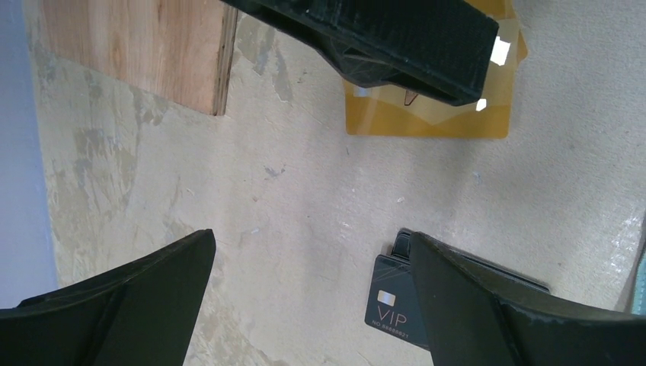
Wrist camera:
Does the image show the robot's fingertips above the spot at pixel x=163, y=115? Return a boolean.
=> False.
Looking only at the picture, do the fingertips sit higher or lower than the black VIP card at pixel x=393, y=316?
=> The fingertips are higher in the picture.
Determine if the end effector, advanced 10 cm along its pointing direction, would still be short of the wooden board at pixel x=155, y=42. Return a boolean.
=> True
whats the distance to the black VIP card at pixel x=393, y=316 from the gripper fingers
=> roughly 10.0 cm
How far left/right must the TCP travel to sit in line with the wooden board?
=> 12.0 cm to the left to line up with the wooden board.
